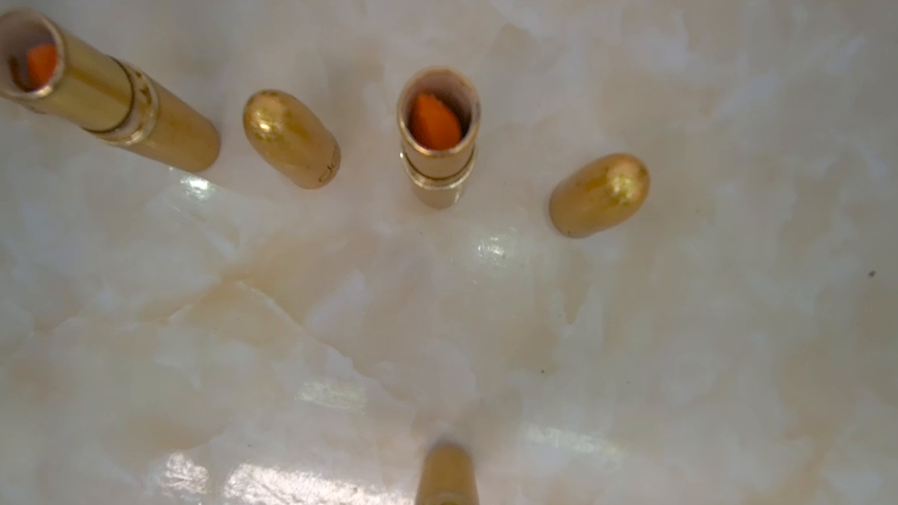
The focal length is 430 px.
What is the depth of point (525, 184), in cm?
14.2
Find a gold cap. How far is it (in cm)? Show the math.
Pixel: (290, 138)
Opposite edges: (267, 161), (314, 114)
Apparent size = sqrt((314 - 267)^2 + (161 - 114)^2) = 66 px
Physical size ≈ 1.7 cm
Distance = focal length * physical size / apparent size = 430 * 1.7 / 66 = 11.1 cm
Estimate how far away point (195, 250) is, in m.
0.142
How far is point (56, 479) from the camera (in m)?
0.147
